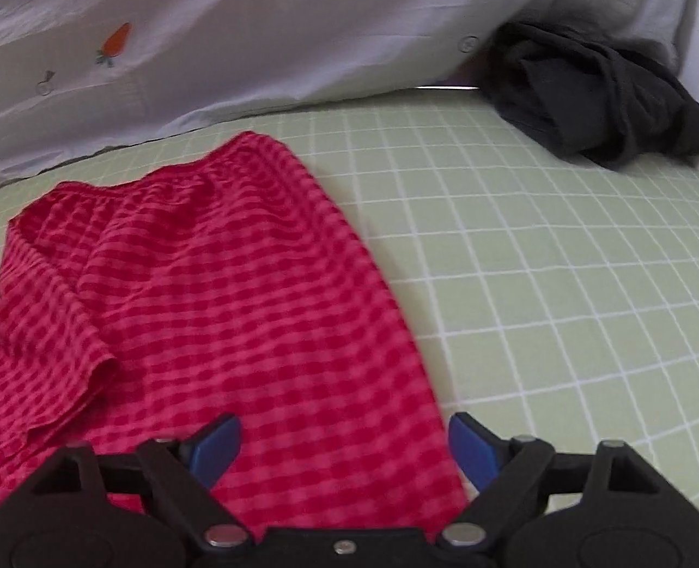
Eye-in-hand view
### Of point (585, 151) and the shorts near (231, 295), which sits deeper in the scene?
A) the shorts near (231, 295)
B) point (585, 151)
B)

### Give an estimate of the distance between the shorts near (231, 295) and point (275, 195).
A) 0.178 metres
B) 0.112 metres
B)

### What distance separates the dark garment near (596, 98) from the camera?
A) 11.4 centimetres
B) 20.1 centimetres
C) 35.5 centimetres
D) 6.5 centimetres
C)

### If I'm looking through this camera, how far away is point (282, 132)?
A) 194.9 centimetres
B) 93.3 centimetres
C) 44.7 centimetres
C)

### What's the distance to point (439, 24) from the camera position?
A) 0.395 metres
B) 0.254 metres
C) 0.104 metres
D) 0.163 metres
A)

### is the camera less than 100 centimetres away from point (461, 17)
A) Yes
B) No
A)

